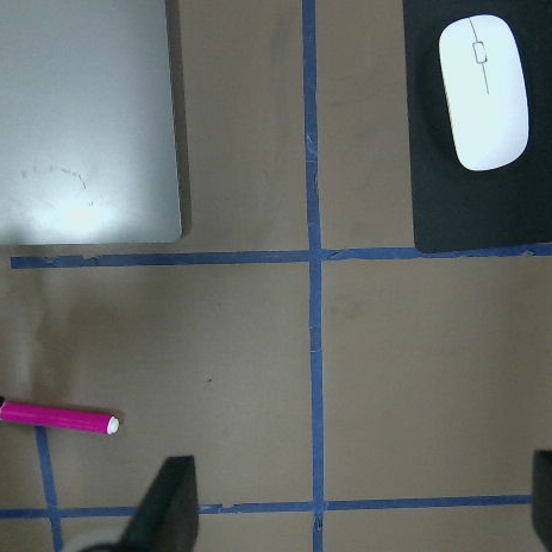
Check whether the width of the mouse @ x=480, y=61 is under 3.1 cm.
no

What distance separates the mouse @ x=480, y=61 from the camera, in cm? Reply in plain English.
40 cm or so.

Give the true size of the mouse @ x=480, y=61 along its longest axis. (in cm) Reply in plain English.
Approximately 11 cm.

